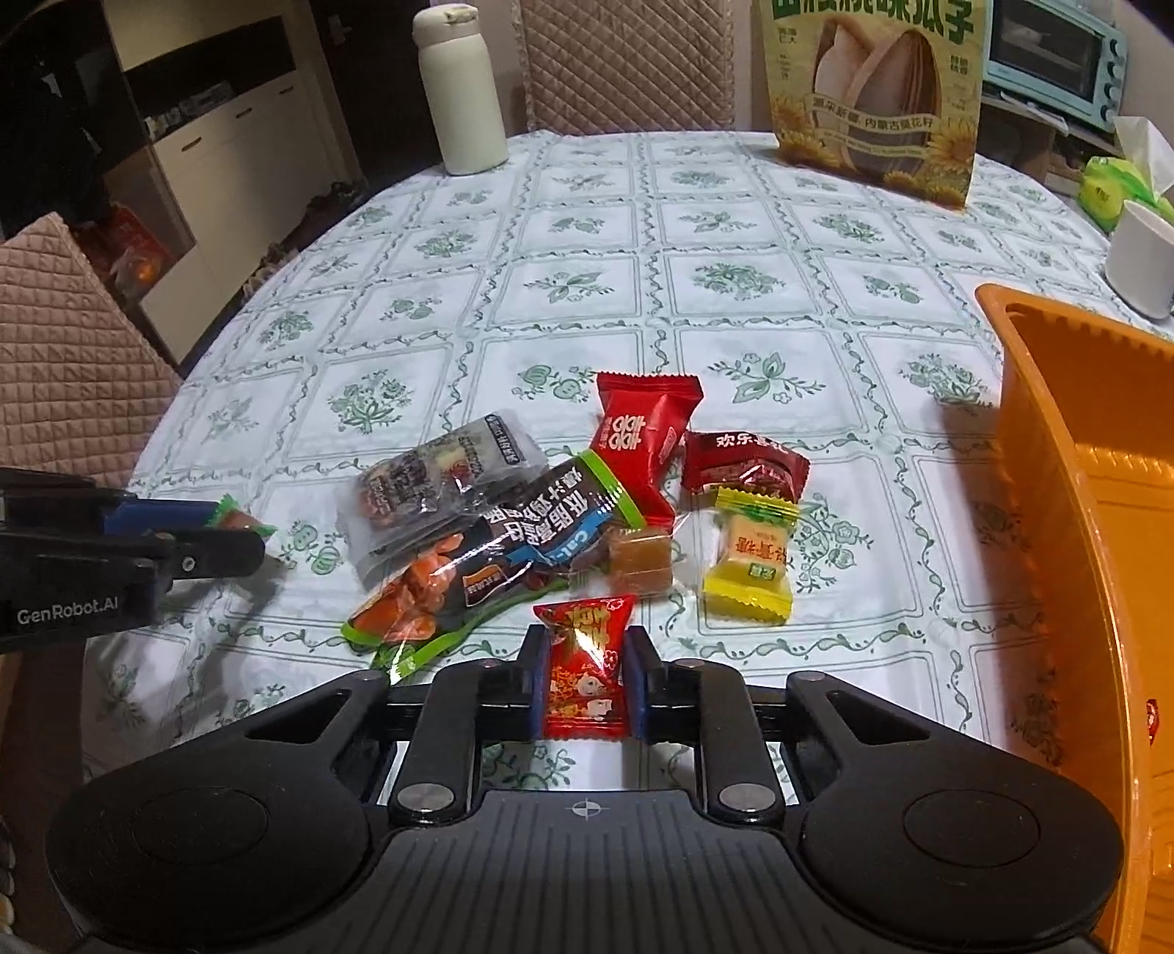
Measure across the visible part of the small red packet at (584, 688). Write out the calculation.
True size ≈ 3.8 cm
Opposite edges: (584, 599), (584, 739)
Size in the image = 739 − 599 = 140 px
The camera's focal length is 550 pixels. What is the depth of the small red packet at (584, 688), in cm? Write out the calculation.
Depth = focal length × true size / size in the image = 550 × 3.8 / 140 = 14.9 cm
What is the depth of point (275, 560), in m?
0.22
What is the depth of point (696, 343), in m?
0.26
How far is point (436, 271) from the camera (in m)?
0.35
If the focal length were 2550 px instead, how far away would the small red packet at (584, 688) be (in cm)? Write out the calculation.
Depth = focal length × true size / size in the image = 2550 × 3.8 / 140 = 69.2 cm
